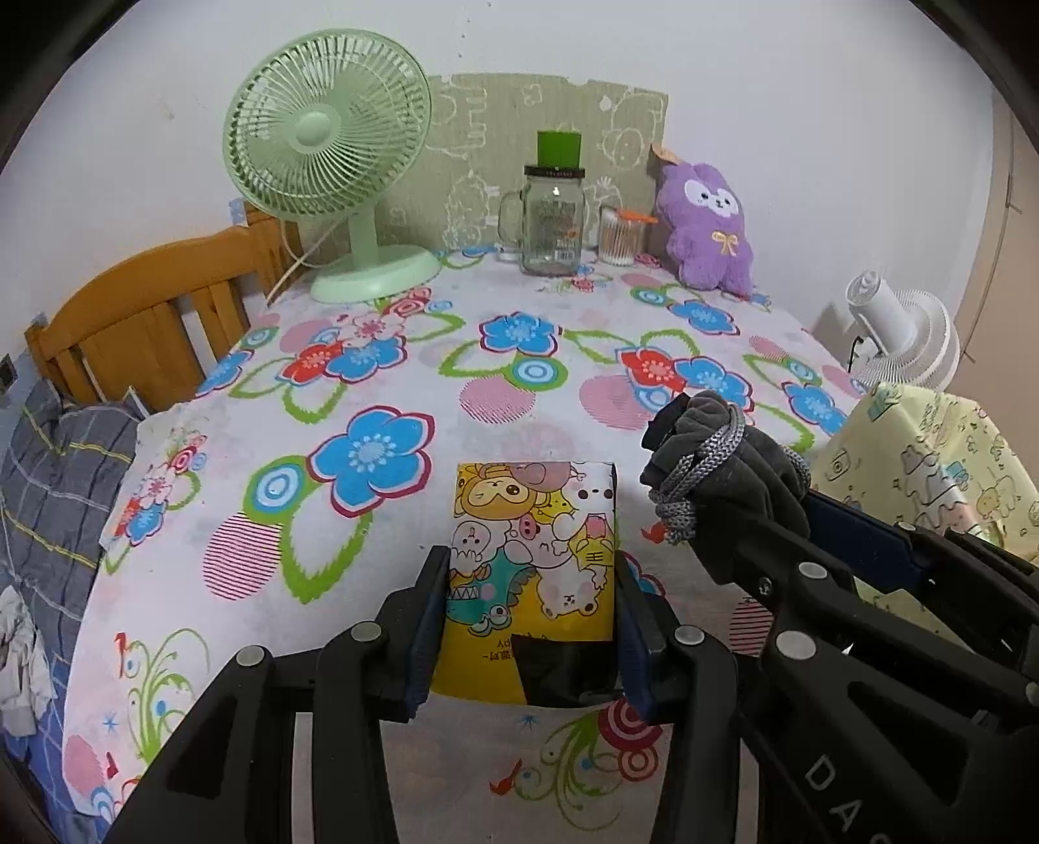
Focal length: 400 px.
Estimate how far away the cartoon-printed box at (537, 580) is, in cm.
10.5
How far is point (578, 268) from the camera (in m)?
0.47
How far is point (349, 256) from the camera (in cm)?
46.6
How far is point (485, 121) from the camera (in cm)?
41.4
